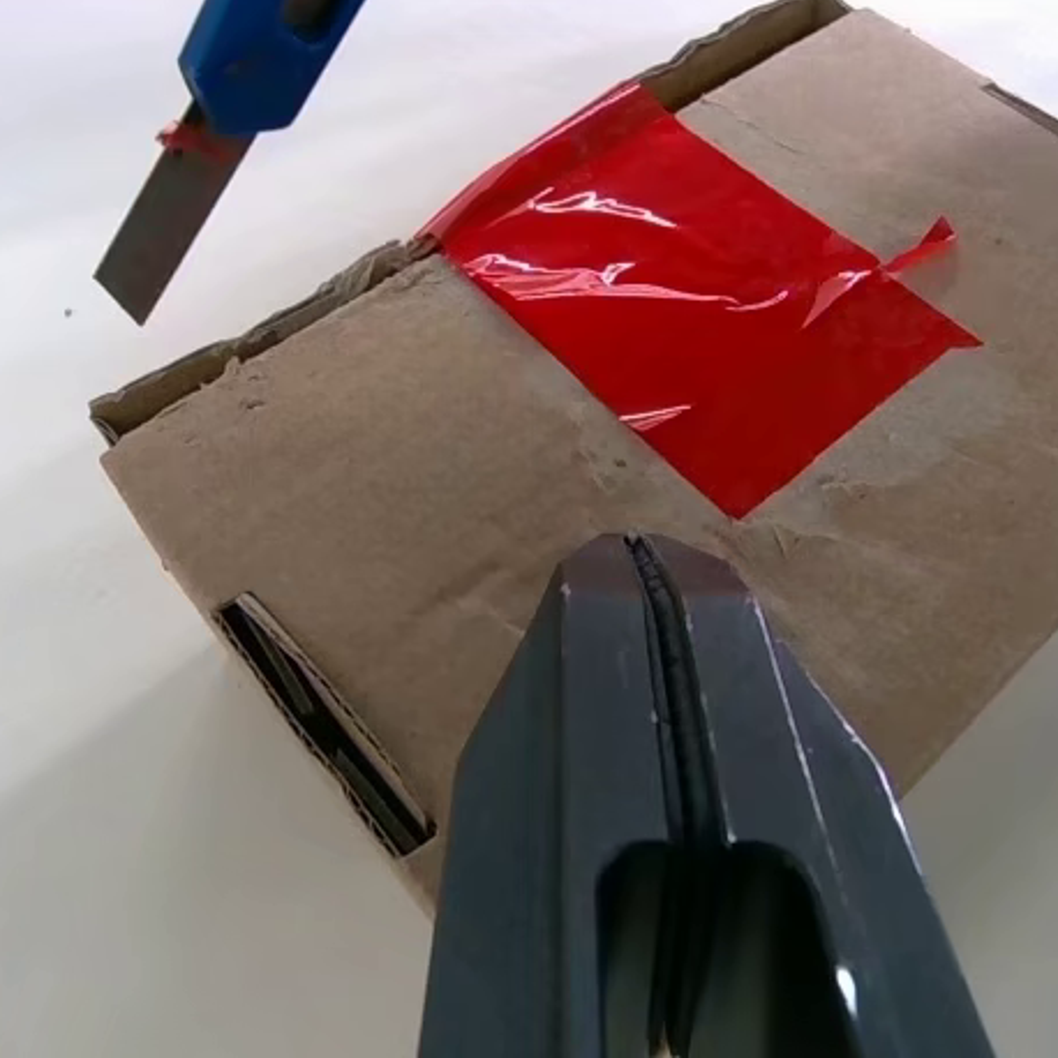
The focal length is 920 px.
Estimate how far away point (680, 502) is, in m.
0.116
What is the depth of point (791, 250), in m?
0.138
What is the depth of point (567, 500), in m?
0.114
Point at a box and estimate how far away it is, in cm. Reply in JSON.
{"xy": [363, 479], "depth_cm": 11.4}
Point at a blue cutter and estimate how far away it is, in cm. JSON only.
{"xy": [280, 8], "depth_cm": 9.8}
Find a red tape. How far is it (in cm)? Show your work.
Pixel: (738, 329)
Edge pixels: (570, 121), (875, 407)
Span in pixels = √((875 - 570)² + (407 - 121)²) = 418 px
True span ≈ 6.1 cm
Distance = focal length × true span / span in pixels = 920 × 6.1 / 418 = 13.4 cm
